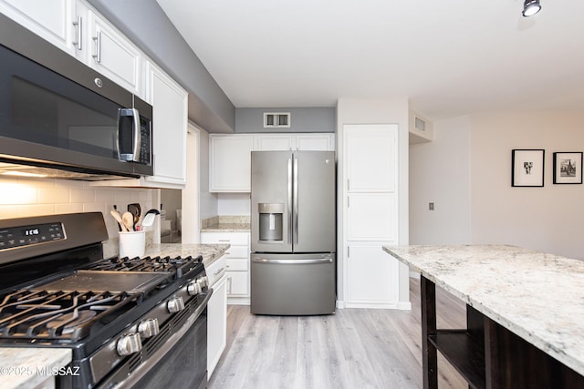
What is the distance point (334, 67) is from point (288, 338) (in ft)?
8.03

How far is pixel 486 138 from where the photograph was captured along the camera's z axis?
372 centimetres

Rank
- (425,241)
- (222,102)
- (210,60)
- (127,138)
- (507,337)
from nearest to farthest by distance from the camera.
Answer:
1. (507,337)
2. (127,138)
3. (210,60)
4. (222,102)
5. (425,241)

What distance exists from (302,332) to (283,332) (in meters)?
0.18

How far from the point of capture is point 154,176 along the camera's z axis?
159cm

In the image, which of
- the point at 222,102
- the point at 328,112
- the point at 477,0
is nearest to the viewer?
the point at 477,0

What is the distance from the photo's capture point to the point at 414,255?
1577mm

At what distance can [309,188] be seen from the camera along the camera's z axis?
296 centimetres

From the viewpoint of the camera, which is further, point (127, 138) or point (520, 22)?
point (520, 22)

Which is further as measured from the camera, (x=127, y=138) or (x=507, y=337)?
(x=127, y=138)

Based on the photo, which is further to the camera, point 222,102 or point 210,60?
point 222,102

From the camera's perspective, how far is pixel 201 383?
1.52m

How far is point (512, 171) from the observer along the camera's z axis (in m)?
3.70

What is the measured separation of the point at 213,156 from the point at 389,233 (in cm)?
237

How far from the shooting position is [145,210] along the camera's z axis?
2145 millimetres

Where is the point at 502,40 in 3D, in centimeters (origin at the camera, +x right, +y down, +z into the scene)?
(152, -111, 200)

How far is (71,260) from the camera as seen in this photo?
1.34m

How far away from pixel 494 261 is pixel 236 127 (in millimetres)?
3013

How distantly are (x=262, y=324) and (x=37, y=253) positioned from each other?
2080 millimetres

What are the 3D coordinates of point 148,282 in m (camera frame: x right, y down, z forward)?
(-0.59, 0.36, 1.14)

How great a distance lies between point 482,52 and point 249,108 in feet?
8.07

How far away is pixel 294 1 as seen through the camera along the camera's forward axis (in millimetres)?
1610

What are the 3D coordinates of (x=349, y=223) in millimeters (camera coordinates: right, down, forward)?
(654, 335, 3176)
